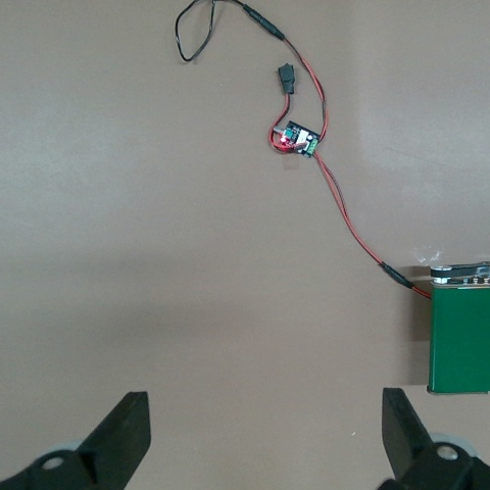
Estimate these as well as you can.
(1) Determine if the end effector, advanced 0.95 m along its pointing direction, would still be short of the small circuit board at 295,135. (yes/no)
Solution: No
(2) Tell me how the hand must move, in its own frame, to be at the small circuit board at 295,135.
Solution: Right by 0.5 in, up by 7.4 in and forward by 16.1 in
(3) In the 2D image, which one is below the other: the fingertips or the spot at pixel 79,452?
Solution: The spot at pixel 79,452
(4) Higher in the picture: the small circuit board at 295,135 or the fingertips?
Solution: The small circuit board at 295,135
